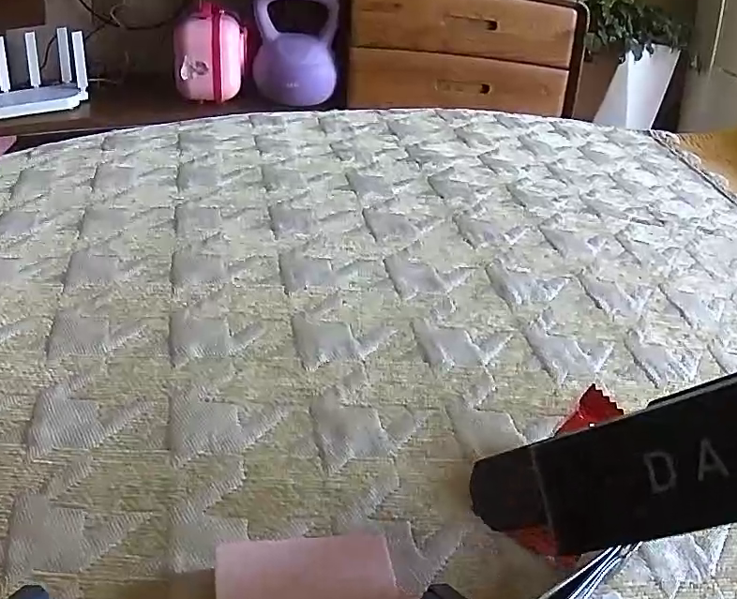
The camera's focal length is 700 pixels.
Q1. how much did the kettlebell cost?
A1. i can't tell its price from the photo.

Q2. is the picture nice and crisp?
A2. not really, it looks a bit soft and grainy, especially toward the back.

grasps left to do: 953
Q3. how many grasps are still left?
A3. there are 953 grasps left to do.

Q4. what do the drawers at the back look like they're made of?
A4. wood

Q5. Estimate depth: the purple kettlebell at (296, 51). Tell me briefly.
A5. Maybe 4.7 ft.

